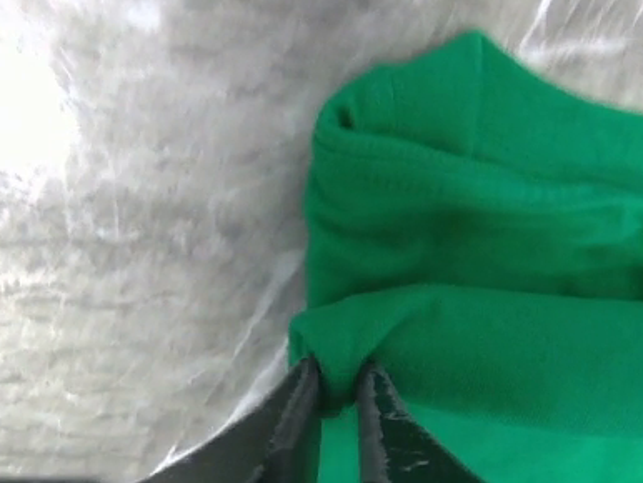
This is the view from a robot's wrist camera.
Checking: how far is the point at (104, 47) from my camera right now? roughly 13.6 cm
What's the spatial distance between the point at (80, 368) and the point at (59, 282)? roughly 2.6 cm
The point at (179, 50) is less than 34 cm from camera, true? yes
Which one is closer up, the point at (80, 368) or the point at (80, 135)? the point at (80, 135)
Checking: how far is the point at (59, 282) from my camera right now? roughly 15.8 cm
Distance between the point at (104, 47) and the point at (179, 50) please roughly 1.4 cm
